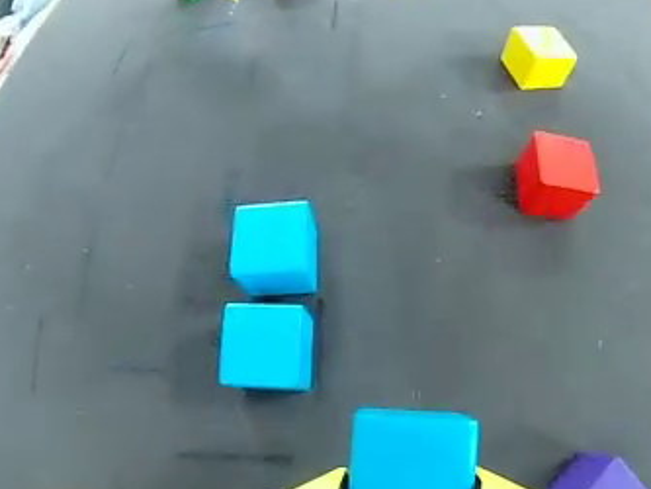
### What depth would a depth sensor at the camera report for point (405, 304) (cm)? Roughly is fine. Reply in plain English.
The depth is 17 centimeters.

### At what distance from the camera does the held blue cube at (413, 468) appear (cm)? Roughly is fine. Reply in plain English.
8 centimeters from the camera.

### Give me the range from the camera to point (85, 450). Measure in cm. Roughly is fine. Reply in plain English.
Roughly 16 centimeters.

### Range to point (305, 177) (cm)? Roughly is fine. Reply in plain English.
Point (305, 177) sits about 20 centimeters away.

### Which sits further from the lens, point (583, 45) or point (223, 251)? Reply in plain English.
Point (583, 45).

